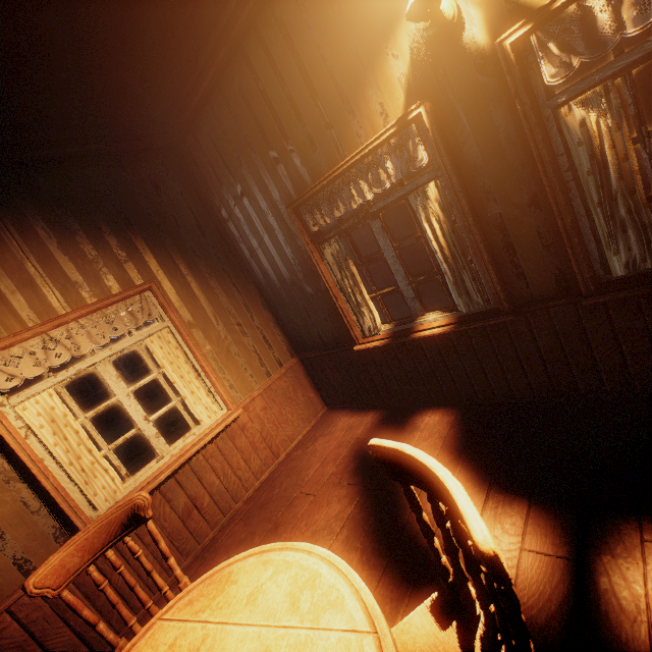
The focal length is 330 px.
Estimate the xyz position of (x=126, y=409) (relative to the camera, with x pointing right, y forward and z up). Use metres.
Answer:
(-1.80, 2.95, -0.75)

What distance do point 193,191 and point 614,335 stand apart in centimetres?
421

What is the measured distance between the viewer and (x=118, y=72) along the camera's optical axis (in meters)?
2.68

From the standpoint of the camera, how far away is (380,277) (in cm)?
1295

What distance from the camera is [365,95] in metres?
2.41

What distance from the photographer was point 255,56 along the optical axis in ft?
9.06

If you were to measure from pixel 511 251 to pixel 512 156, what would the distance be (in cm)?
62

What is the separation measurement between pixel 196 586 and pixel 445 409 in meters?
2.49

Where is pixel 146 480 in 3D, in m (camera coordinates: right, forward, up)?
(-1.59, 2.88, -1.36)

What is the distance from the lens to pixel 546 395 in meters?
2.64

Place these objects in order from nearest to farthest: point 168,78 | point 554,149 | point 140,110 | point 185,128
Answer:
point 554,149
point 168,78
point 140,110
point 185,128

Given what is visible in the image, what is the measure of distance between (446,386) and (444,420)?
319mm

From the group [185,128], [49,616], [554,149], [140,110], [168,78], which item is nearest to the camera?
[554,149]

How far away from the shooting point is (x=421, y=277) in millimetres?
2857

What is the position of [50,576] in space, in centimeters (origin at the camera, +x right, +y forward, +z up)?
(-136, 160, -123)

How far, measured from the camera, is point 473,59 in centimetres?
197

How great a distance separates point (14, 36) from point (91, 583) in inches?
151

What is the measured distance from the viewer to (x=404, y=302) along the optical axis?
11680mm

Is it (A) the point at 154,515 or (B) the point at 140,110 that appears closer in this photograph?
(A) the point at 154,515

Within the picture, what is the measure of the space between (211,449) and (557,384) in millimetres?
3193

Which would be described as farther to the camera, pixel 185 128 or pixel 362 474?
pixel 185 128

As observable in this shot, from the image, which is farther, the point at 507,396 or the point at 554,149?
the point at 507,396

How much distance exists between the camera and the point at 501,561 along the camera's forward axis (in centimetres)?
68
